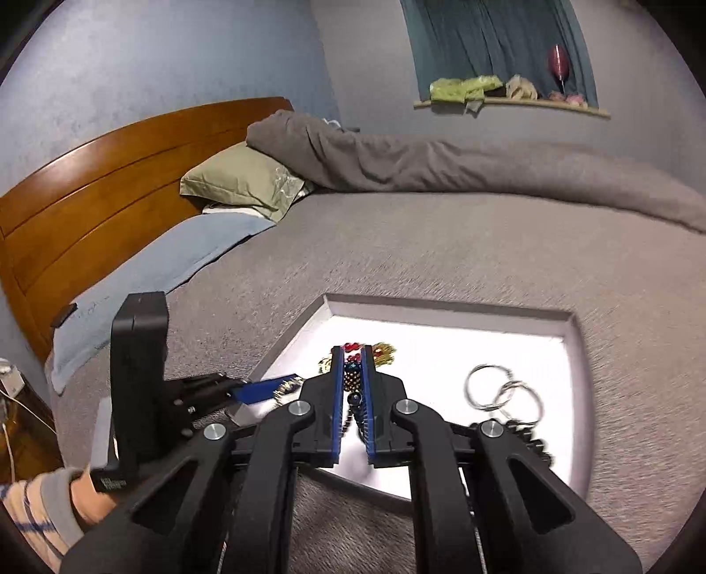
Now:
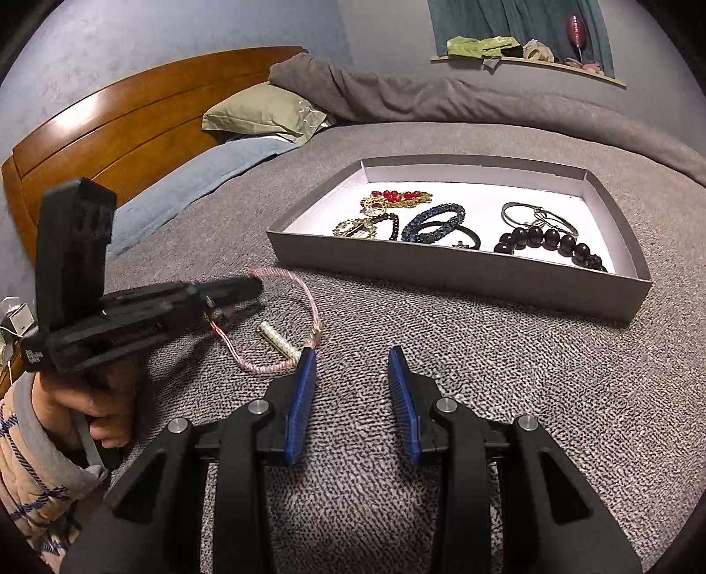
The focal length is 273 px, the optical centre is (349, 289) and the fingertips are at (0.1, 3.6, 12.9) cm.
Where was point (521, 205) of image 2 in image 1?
[490, 367]
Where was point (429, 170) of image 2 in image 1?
[394, 312]
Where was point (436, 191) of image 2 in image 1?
[399, 344]
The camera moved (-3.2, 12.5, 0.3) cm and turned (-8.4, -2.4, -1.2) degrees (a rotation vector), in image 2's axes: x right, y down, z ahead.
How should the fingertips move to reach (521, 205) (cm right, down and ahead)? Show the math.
In image 1: (490, 367)
Lens distortion: too large to triangulate
Depth by eye ≈ 22.0 cm
Right of the camera ≈ 17.0 cm
Down from the camera ≈ -8.3 cm
From the fingertips = (right, down, depth) - fingertips = (17.0, -8.3, 22.0) - (0.1, 3.6, 12.9) = (16.9, -11.9, 9.1) cm
Between the fingers? no
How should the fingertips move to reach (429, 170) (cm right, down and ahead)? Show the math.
In image 1: (394, 312)
Lens distortion: too large to triangulate
Depth by eye ≈ 29.3 cm
Right of the camera ≈ 9.6 cm
Down from the camera ≈ -14.2 cm
From the fingertips = (right, down, depth) - fingertips = (9.6, -14.2, 29.3) - (0.1, 3.6, 12.9) = (9.5, -17.8, 16.4) cm
Between the fingers? no
